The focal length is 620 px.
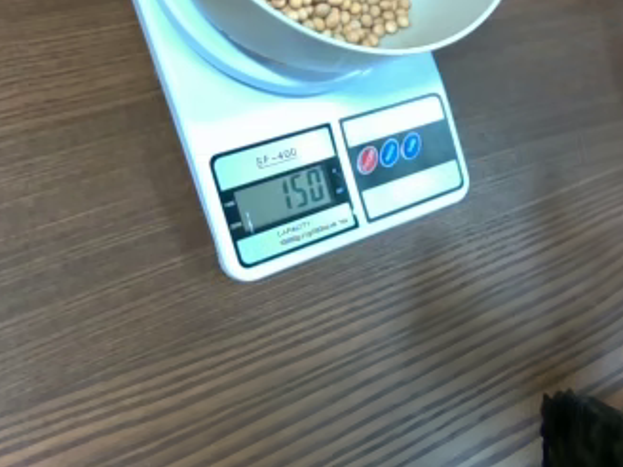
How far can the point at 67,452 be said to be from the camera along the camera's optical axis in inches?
10.35

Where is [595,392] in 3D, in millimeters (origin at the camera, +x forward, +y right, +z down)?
(389, 172, 96)

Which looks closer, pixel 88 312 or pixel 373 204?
pixel 88 312

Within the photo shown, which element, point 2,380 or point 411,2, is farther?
point 411,2

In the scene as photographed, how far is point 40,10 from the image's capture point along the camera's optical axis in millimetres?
280

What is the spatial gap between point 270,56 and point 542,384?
9.93 inches

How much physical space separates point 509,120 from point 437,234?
95mm

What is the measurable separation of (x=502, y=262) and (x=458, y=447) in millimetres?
107

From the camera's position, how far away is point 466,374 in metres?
0.35

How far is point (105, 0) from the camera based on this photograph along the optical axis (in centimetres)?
29.4

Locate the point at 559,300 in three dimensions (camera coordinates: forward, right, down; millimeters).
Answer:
(386, 150, 41)

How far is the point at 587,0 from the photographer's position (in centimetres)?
43.4

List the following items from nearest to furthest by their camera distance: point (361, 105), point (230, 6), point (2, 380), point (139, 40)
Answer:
point (230, 6) → point (2, 380) → point (139, 40) → point (361, 105)

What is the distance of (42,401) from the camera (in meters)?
0.26

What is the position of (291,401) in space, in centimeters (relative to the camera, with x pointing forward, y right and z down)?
(30.7, -1.0, 8.2)

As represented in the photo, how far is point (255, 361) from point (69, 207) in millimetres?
114

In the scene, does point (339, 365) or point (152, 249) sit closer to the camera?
point (152, 249)

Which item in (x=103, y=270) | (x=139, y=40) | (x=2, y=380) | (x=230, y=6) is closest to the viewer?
(x=230, y=6)

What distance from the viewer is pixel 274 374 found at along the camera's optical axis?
1.002 ft

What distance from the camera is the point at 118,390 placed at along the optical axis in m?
0.27

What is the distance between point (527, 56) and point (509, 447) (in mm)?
241

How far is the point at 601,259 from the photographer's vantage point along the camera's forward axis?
0.41 meters

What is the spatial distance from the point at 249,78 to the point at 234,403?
15.3cm
